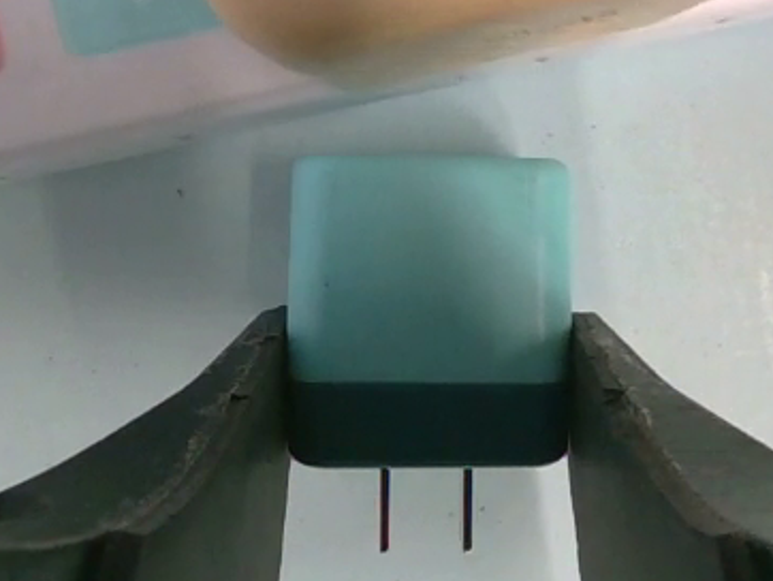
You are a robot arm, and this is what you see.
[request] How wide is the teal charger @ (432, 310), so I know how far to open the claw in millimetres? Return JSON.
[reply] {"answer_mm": 40}
